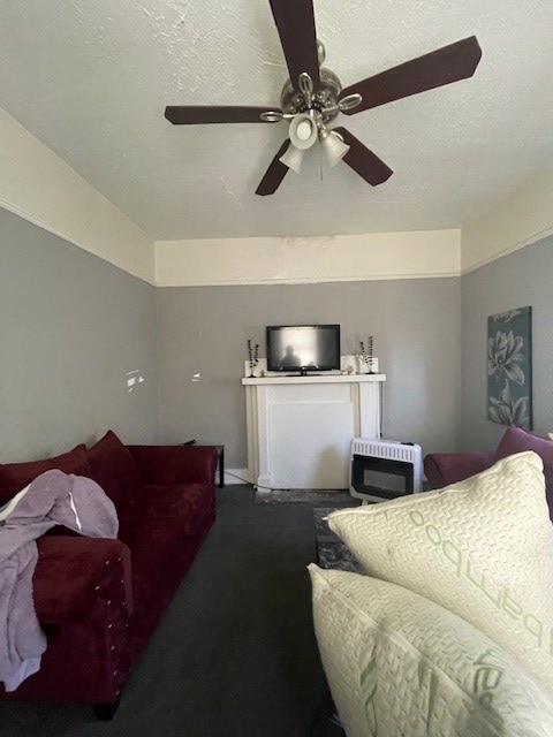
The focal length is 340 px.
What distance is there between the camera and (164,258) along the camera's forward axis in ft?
11.8

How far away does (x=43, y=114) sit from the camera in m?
1.76

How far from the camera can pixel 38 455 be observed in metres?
2.01

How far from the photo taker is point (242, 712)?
1306 mm

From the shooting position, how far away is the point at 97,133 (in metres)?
1.90

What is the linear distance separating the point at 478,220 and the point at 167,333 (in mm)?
3273

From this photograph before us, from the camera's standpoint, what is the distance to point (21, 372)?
6.20ft

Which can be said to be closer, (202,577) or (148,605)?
(148,605)

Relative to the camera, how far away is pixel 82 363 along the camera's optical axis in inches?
95.0

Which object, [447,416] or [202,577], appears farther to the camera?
[447,416]

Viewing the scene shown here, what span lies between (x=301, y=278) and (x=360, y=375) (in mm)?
1191

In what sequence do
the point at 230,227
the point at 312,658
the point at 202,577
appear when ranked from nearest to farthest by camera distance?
the point at 312,658 < the point at 202,577 < the point at 230,227

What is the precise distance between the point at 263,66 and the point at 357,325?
95.5 inches

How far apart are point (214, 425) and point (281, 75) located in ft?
9.68

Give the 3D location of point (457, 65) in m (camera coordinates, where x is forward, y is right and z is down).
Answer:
(1.16, 0.63, -1.05)

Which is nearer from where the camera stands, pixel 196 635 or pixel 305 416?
pixel 196 635

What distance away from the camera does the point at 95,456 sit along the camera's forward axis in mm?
2051

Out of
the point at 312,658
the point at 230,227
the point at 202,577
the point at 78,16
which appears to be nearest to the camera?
the point at 78,16

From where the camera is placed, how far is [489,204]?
2.88 meters

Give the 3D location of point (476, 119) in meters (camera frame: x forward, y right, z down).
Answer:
(1.82, 1.08, -1.35)

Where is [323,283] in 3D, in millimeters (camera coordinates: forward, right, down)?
(3549, 493, -894)

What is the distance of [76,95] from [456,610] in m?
2.42

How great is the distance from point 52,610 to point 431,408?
3.42 meters
